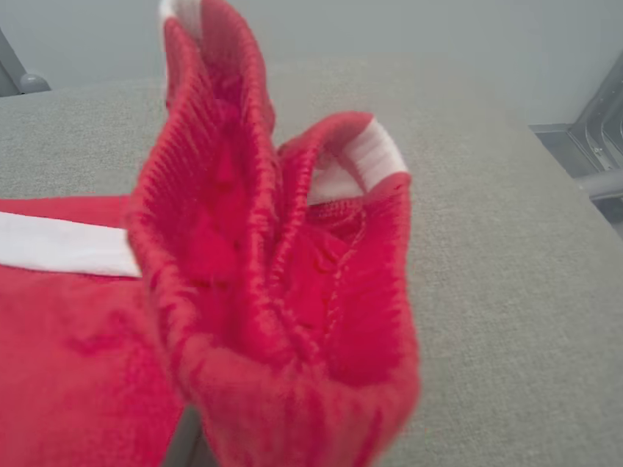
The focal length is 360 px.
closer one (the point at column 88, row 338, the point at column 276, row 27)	The point at column 88, row 338.
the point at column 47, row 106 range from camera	0.228m.
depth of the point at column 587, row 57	0.602m.
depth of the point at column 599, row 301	0.167m.
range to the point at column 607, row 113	0.684m.
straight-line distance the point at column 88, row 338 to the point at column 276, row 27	0.462m.
